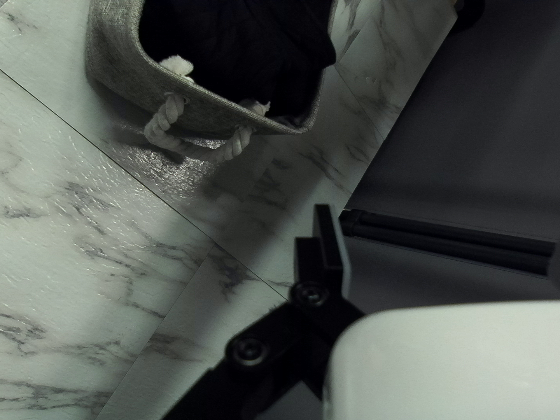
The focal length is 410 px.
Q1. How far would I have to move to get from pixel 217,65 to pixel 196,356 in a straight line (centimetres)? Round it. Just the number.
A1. 35

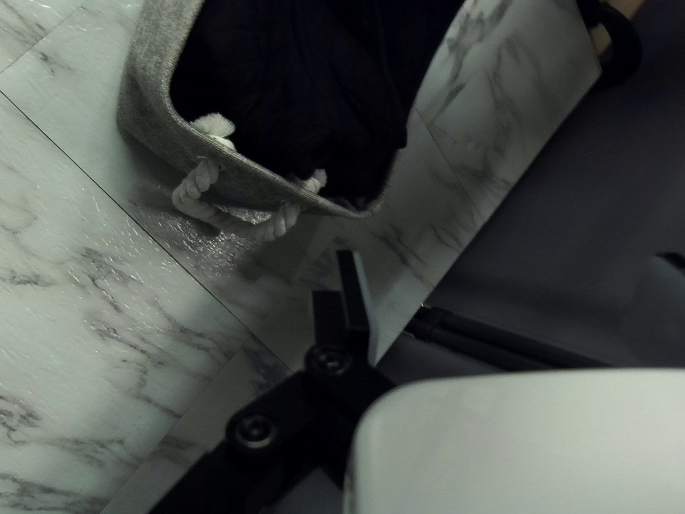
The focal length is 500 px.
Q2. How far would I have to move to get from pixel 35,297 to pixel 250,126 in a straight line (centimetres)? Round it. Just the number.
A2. 22

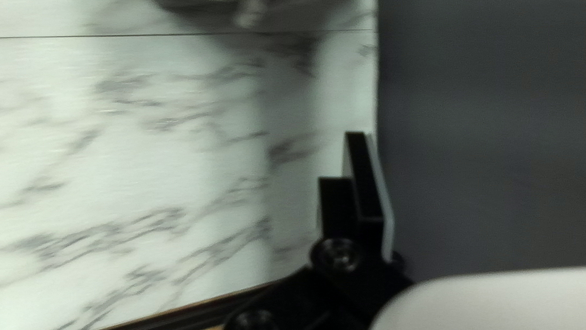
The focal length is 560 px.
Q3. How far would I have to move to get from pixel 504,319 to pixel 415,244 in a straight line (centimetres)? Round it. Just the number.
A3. 65

